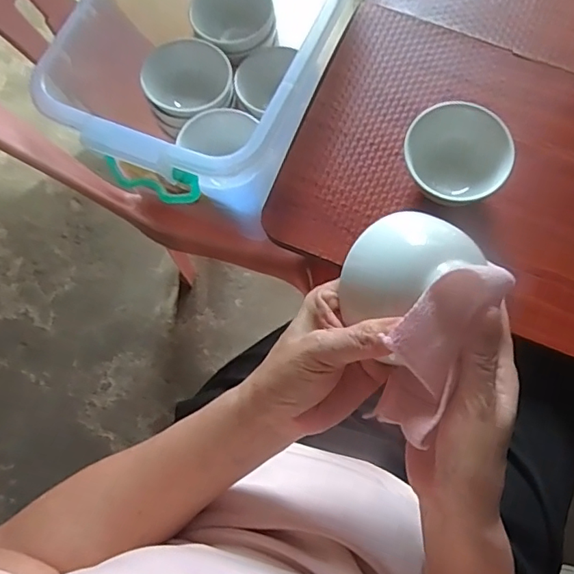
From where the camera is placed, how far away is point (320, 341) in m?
0.287

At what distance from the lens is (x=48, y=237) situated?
113.7 cm

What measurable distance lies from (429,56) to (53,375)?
88.2 cm

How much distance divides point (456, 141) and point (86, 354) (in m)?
0.842

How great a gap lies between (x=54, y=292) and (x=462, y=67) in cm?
88.8

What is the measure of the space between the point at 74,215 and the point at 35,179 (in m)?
0.115

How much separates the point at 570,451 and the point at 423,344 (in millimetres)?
315

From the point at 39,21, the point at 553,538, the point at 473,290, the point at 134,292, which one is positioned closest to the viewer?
the point at 473,290

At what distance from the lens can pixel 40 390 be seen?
1.036m

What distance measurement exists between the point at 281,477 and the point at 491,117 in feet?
1.185

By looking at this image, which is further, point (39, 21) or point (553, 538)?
point (39, 21)

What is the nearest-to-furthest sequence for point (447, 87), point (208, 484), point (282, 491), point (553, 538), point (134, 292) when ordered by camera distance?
1. point (208, 484)
2. point (282, 491)
3. point (553, 538)
4. point (447, 87)
5. point (134, 292)

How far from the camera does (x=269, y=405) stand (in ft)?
1.009

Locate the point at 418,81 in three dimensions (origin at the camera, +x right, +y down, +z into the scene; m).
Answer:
(0.141, -0.211, 0.545)

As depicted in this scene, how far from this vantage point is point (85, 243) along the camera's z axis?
1131 millimetres

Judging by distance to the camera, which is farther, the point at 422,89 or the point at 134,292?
the point at 134,292

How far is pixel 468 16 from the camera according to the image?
21.99 inches

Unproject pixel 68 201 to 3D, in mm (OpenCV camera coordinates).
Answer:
(-440, -166, 1155)

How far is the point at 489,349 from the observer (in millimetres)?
266

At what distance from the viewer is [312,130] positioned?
53.7cm

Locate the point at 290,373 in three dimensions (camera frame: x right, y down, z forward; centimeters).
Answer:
(0.3, 5.1, 29.2)

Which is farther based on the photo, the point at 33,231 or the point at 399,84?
the point at 33,231

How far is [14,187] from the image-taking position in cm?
118.2
